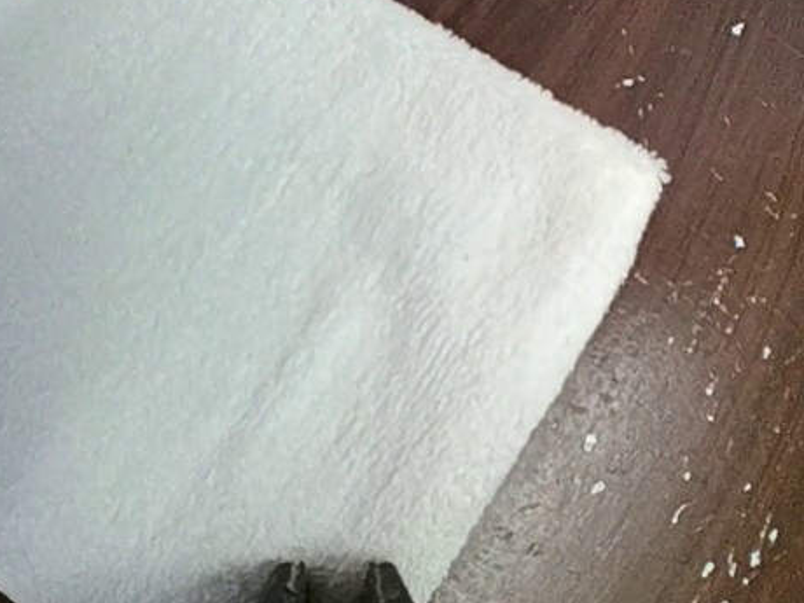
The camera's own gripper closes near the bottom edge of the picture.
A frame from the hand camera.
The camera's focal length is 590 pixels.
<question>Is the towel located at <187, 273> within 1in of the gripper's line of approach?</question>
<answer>No.</answer>
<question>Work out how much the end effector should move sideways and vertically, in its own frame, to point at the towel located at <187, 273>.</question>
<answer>Left 2.5cm, then up 4.9cm.</answer>
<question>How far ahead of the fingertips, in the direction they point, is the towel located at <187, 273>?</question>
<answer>Approximately 2.6cm.</answer>
